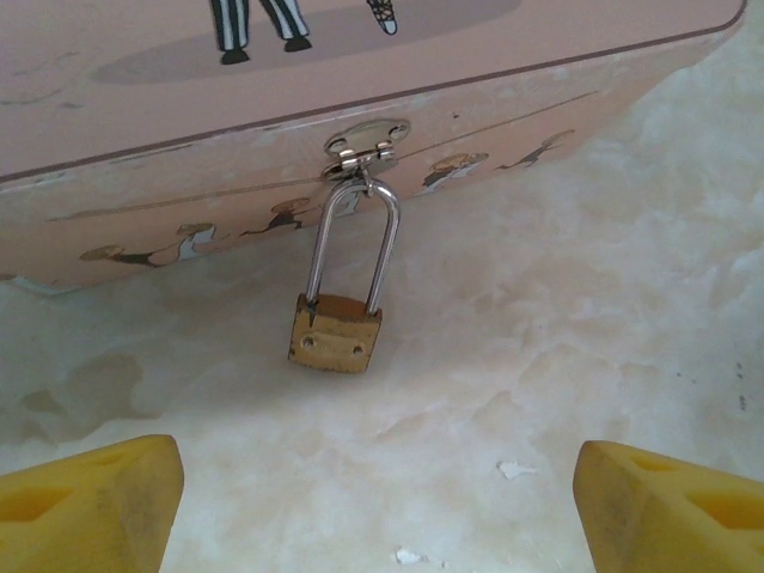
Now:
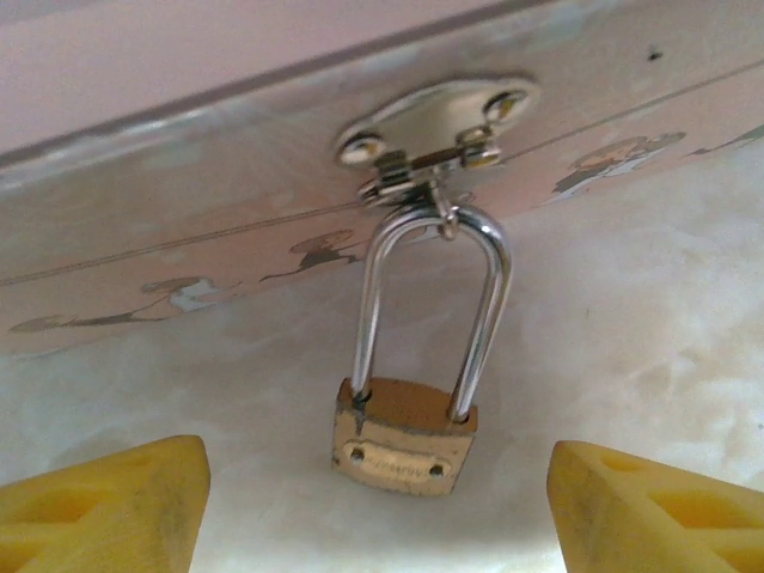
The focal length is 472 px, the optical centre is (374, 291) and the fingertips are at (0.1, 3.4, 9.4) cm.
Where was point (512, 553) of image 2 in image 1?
[404, 409]
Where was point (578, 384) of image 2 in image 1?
[440, 306]
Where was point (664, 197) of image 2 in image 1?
[487, 195]
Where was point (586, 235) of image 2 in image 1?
[443, 215]
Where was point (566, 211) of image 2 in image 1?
[431, 200]
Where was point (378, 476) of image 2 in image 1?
[320, 358]
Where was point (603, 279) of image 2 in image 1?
[453, 242]
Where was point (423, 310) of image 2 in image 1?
[346, 259]
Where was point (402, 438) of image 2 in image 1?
[338, 325]
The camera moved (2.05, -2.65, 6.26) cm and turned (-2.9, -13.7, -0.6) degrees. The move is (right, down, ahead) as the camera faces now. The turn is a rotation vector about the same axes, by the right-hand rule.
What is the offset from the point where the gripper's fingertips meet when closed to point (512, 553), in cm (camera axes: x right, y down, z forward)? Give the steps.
In image 1: (404, 409)
Lens distortion: small
With the camera's turn undone = (404, 409) rotated by (2.9, 13.7, 0.6) degrees = (519, 389)
Shift in y = 389 − 553 = -164 px
Pixels from centre = 389 − 291 = 98 px
Depth = (focal length × move down − pixels from centre × move ahead) ÷ shift = (472 × (-2.65) − 98 × 6.26) ÷ (-164) = (-1250.8 − 613.48) ÷ (-164) = -1864.28 ÷ (-164) = 11.4 cm
Right of the camera = (x − centre x) × depth ÷ focal length = (512 − 374) × 11.4 ÷ 472 = 3.3 cm
Down from the camera = (y − centre y) × depth ÷ focal length = (553 − 291) × 11.4 ÷ 472 = 6.3 cm
Offset = (right, down, depth) − fingertips = (3.3, 6.3, 11.4) − (0.1, 3.4, 9.4) = (3.2, 2.9, 2.0) cm
Between the fingers? no
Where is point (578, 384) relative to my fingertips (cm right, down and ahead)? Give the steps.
In image 1: (440, 306)
Lens distortion: small
With the camera's turn undone = (440, 306) rotated by (2.9, 13.7, 0.6) degrees = (561, 284)
Shift in y = 284 − 384 = -100 px
Pixels from centre = 284 − 291 = -7 px
Depth = (focal length × move down − pixels from centre × move ahead) ÷ shift = (472 × (-2.65) − (-7) × 6.26) ÷ (-100) = (-1250.8 − (-43.82)) ÷ (-100) = -1206.98 ÷ (-100) = 12.1 cm
Right of the camera = (x − centre x) × depth ÷ focal length = (578 − 374) × 12.1 ÷ 472 = 5.2 cm
Down from the camera = (y − centre y) × depth ÷ focal length = (384 − 291) × 12.1 ÷ 472 = 2.4 cm
Offset = (right, down, depth) − fingertips = (5.2, 2.4, 12.1) − (0.1, 3.4, 9.4) = (5.1, -1.0, 2.7) cm
Between the fingers? no
